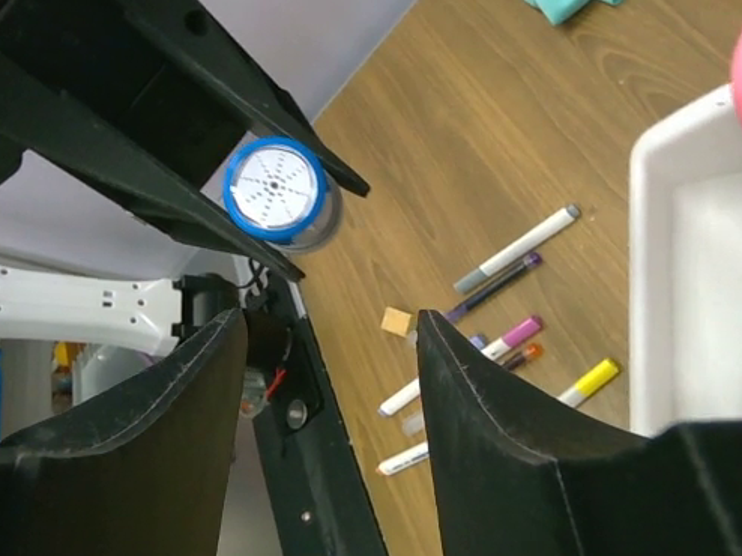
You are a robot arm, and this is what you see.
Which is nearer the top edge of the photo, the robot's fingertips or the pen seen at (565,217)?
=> the pen seen at (565,217)
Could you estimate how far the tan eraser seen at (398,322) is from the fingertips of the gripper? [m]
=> 0.405
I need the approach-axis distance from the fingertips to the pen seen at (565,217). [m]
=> 0.230
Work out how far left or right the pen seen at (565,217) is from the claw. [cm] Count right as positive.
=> 17.3
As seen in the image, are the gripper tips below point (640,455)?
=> no
